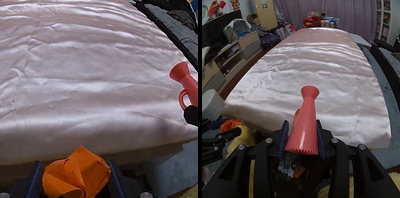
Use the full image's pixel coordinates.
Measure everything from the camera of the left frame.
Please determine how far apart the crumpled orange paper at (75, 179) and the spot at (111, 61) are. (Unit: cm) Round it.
23 centimeters

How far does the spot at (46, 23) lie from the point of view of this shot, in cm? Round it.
34 centimeters

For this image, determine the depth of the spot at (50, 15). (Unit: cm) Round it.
38 centimeters

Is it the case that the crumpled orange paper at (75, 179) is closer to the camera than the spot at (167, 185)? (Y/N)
Y

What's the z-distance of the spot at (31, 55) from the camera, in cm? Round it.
26 centimeters

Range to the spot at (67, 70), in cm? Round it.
25 centimeters

